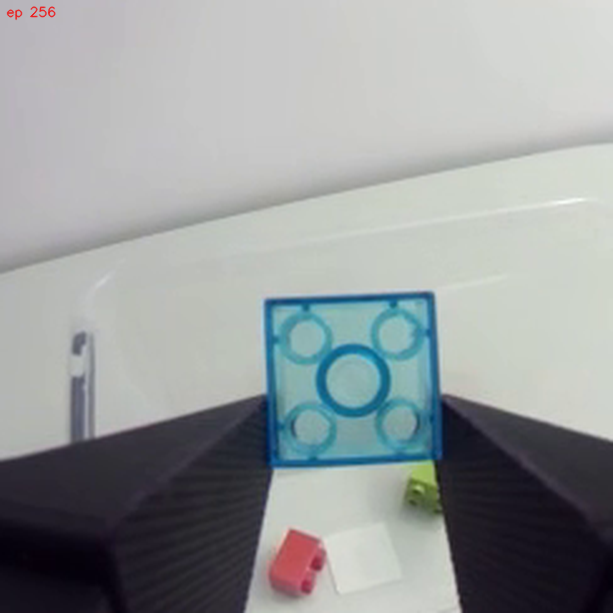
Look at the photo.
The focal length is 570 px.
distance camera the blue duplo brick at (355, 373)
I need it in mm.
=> 101
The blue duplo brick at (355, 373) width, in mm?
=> 32
